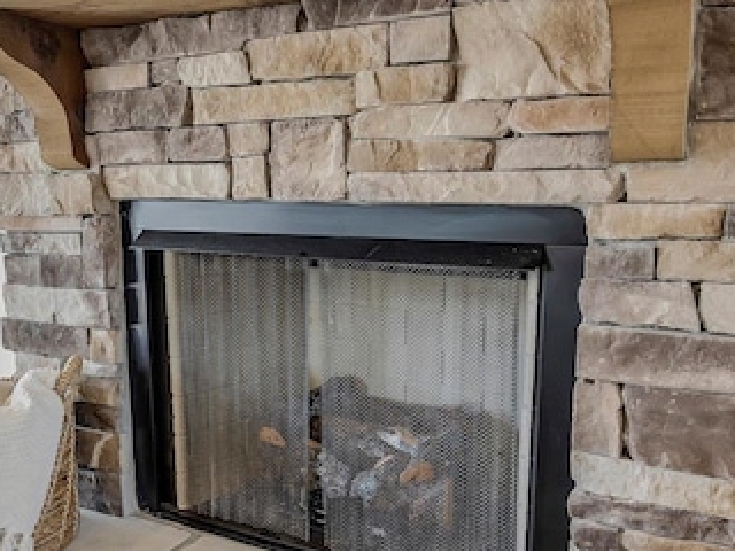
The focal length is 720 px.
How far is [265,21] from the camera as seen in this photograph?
1.29 metres

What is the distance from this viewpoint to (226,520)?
154cm

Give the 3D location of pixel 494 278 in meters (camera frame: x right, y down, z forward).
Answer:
(0.21, 0.01, 1.20)

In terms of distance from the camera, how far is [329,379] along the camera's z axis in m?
1.41

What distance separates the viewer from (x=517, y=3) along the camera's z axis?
1060mm

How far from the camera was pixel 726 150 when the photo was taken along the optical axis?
0.94 metres

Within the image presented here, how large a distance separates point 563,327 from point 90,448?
110 cm

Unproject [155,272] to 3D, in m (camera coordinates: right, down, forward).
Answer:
(-0.45, -0.01, 1.55)

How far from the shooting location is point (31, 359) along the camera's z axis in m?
1.73

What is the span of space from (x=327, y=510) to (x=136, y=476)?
476 millimetres

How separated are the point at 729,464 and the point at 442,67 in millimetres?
710

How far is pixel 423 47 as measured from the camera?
1.13m

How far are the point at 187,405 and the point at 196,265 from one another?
0.31 metres

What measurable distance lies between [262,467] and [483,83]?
0.90 meters

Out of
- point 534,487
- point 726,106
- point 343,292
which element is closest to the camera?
point 726,106

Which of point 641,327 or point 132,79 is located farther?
point 132,79

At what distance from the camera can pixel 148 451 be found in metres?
1.59

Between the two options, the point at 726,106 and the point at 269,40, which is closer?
the point at 726,106

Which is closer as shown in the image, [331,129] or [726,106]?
[726,106]

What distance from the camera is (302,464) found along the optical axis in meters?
1.44

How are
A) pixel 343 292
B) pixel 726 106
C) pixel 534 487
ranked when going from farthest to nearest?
pixel 343 292, pixel 534 487, pixel 726 106

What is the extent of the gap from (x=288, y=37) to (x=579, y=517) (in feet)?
3.01

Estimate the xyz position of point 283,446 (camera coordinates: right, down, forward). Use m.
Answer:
(-0.17, 0.35, 1.47)
